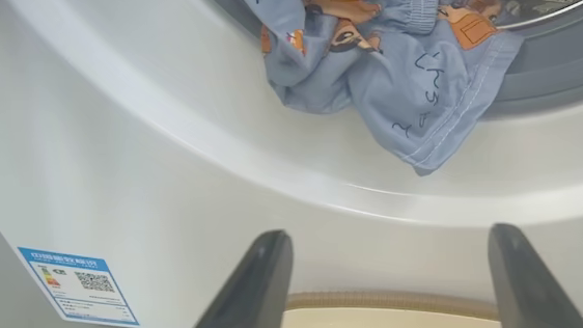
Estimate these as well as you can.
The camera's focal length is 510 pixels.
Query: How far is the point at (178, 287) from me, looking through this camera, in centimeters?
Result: 43.9 cm
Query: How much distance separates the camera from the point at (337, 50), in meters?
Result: 0.238 m
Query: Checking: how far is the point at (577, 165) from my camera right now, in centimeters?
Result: 28.6 cm
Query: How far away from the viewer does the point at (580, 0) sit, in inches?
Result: 11.3 in
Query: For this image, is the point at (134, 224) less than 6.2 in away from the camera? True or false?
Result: false
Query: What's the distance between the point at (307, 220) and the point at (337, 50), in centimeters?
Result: 14.2 cm
